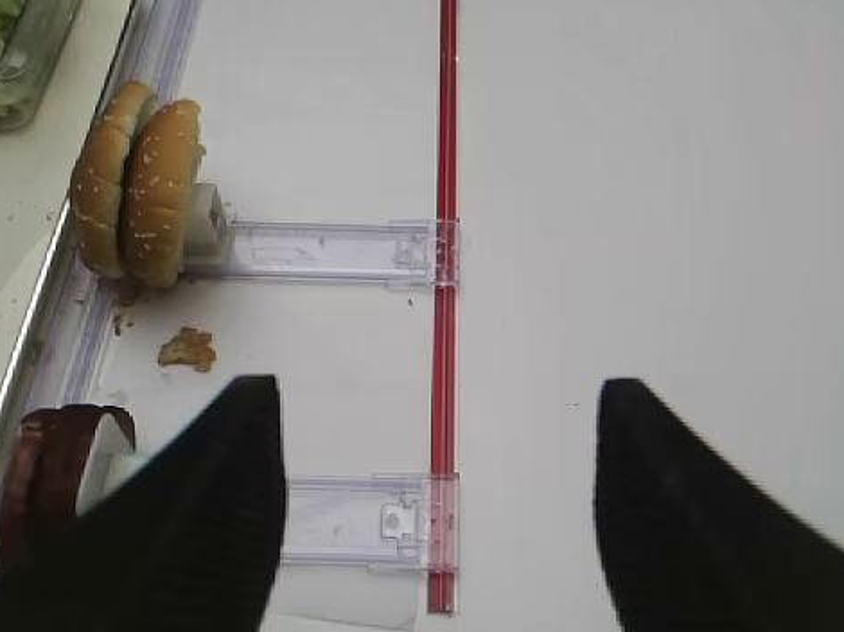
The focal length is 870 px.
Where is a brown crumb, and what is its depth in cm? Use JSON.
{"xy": [191, 347], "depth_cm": 41.0}
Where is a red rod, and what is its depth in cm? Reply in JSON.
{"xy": [442, 589], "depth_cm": 35.0}
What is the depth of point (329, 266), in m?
0.439
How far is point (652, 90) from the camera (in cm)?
52.2
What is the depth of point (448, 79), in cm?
52.2
